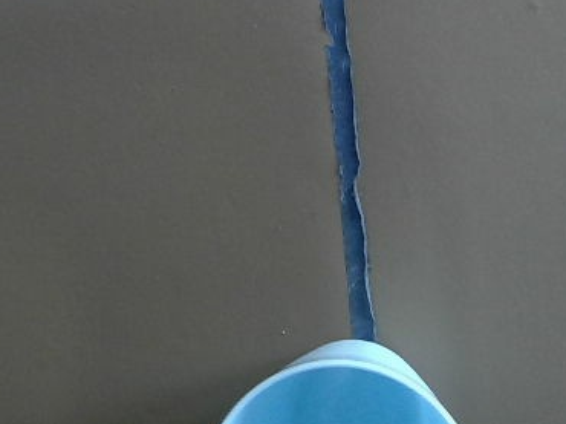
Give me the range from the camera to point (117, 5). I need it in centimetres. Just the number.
29.2
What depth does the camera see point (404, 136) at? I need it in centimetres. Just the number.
27.7
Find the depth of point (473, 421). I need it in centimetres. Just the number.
27.5
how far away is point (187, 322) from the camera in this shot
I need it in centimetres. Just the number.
29.1
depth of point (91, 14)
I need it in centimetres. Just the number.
29.4
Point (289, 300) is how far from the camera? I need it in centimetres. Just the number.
28.5
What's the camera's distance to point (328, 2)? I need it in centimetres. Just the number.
28.0
